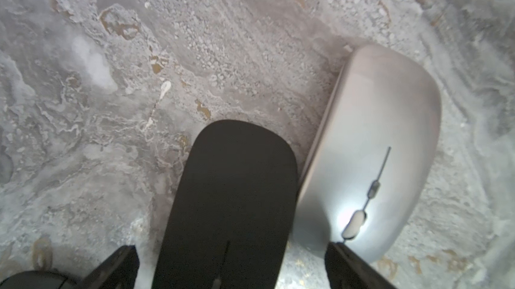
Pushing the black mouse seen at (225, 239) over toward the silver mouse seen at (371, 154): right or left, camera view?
right
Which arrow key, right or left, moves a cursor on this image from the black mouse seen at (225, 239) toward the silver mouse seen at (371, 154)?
right
